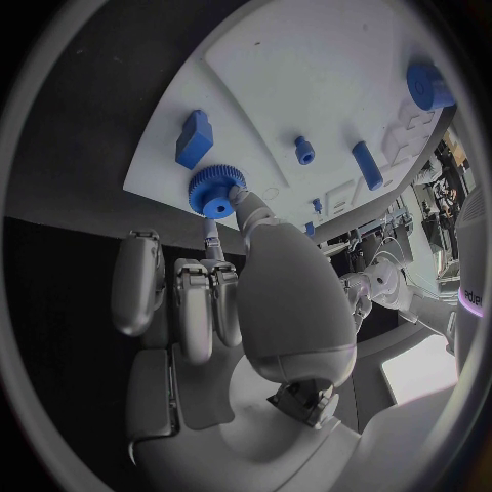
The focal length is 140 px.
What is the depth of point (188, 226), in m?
0.199
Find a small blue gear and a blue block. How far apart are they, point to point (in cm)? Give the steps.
Small blue gear: at (209, 190), depth ≈ 12.2 cm
Blue block: at (195, 138), depth ≈ 6.0 cm
Difference in the image plane ≈ 0.7 cm
Depth difference = 12.2 - 6.0 = 6.2 cm
Total distance = √(difference in the image plane² + depth difference²) = √(0.7² + 6.2²) = 6.2 cm
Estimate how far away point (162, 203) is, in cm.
13.9
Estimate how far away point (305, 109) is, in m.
0.065
